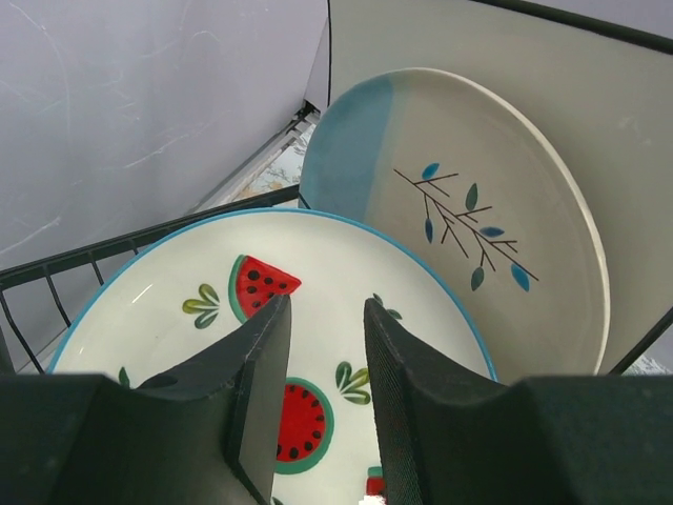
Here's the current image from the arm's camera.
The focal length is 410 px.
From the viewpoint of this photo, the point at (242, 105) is 51.7 centimetres away.
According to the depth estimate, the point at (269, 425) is 10.6 centimetres from the camera.
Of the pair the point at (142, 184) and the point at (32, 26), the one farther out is the point at (142, 184).
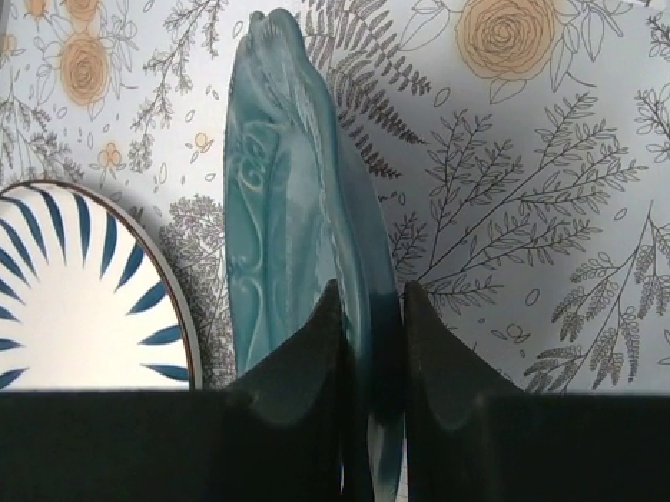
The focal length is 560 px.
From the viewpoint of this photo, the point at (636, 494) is 3.0 centimetres away.
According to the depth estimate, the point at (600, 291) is 20.9 centimetres from the camera.
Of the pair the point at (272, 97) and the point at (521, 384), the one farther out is the point at (521, 384).
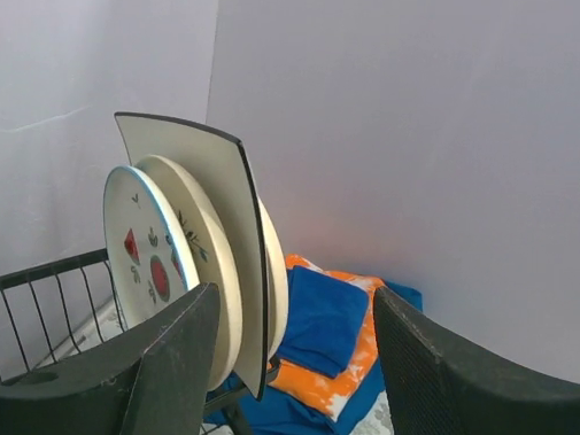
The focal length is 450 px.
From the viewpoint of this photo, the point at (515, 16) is 53.5 centimetres away.
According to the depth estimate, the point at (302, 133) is 73.6 centimetres from the camera.
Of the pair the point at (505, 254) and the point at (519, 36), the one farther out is the point at (505, 254).
